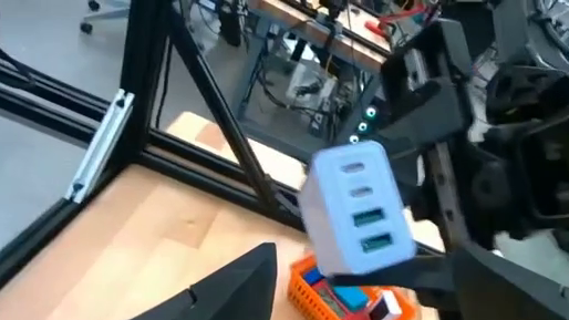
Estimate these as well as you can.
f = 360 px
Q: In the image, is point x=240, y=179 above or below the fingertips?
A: Above.
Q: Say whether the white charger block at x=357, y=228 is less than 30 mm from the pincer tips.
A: Yes.
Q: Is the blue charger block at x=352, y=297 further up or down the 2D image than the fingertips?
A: Down.
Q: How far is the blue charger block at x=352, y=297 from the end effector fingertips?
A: 38.6 cm.
